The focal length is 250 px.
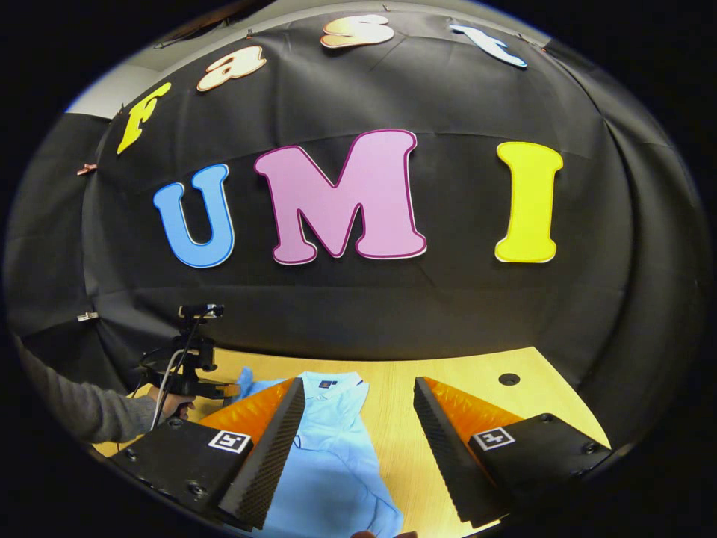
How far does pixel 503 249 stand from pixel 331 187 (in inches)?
15.42

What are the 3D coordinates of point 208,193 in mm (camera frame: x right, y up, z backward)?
(-379, 221, -492)

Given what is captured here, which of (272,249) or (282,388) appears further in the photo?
(272,249)

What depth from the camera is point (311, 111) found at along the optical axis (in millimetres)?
402

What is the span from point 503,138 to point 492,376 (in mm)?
607

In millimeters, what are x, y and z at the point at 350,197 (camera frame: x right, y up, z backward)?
(-15, 160, -456)

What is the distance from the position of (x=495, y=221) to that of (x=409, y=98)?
1.127 feet

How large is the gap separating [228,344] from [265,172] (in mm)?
594

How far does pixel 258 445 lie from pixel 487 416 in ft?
0.335

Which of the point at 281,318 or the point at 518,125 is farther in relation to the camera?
the point at 281,318

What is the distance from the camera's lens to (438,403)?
0.103m

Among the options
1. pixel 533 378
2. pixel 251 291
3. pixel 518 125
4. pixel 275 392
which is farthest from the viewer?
pixel 251 291

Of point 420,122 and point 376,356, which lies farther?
point 376,356

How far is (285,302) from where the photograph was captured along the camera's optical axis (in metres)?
0.574

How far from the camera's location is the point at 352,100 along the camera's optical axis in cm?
38.5

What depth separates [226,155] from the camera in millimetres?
455

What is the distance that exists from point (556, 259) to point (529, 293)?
0.119m

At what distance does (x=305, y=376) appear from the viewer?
562 millimetres

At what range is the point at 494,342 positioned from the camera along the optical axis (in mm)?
543

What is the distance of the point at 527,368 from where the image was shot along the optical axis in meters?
0.444

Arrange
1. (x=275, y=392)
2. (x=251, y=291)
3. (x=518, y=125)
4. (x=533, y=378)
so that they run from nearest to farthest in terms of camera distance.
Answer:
(x=275, y=392) < (x=518, y=125) < (x=533, y=378) < (x=251, y=291)

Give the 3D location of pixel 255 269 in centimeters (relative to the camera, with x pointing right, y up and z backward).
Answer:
(-25.1, 0.0, -54.9)

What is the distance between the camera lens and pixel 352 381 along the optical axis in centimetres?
53.0
